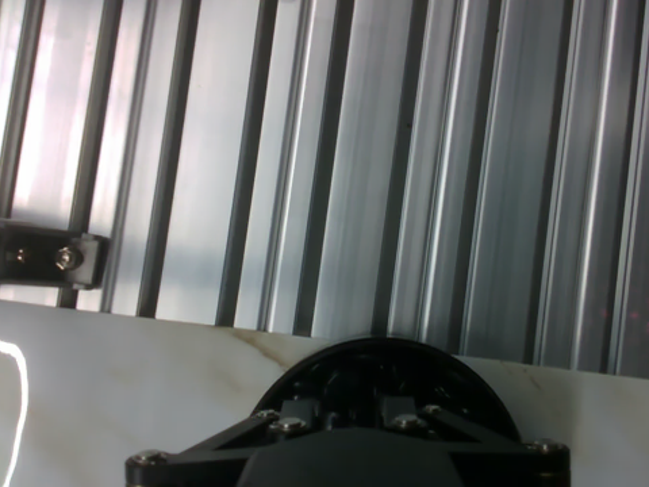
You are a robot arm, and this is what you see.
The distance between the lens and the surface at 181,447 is 0.312 meters.
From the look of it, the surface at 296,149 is 0.321 meters from the camera.
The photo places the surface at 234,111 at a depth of 0.322 meters.
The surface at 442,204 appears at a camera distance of 0.319 meters.
